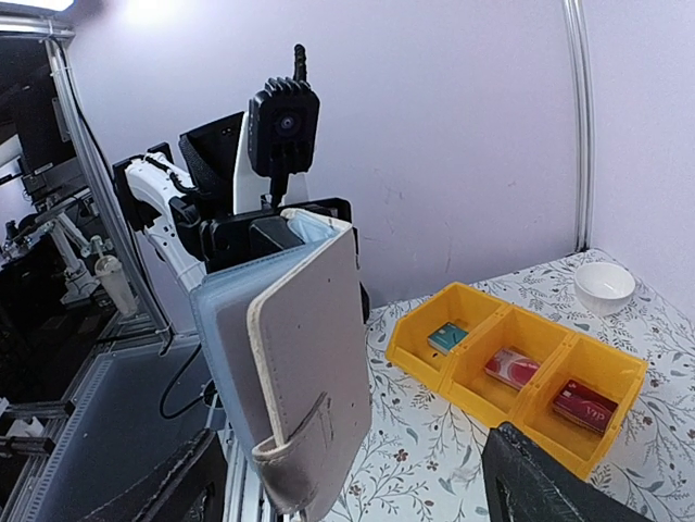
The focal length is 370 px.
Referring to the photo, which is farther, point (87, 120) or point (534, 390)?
point (87, 120)

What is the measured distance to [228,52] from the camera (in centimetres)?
56.9

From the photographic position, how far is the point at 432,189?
28.39 inches

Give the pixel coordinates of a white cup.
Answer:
(603, 288)

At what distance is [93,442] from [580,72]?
3.996 feet

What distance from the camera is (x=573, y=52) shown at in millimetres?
593

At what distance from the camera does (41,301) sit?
2.738 metres

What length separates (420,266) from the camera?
79.6 centimetres

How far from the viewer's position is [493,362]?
521 mm

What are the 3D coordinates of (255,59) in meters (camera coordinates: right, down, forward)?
(-0.166, -0.356, 0.581)

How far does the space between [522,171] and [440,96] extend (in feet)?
0.803

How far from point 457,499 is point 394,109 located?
63.2 cm

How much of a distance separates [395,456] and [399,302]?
1.163ft

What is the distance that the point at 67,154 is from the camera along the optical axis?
0.691m

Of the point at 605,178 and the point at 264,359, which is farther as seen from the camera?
the point at 605,178

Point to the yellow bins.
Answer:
(478, 311)

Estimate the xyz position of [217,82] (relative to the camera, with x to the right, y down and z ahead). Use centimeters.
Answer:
(-23.8, -32.0, 59.0)

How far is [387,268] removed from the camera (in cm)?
78.9

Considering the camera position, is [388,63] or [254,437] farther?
[388,63]
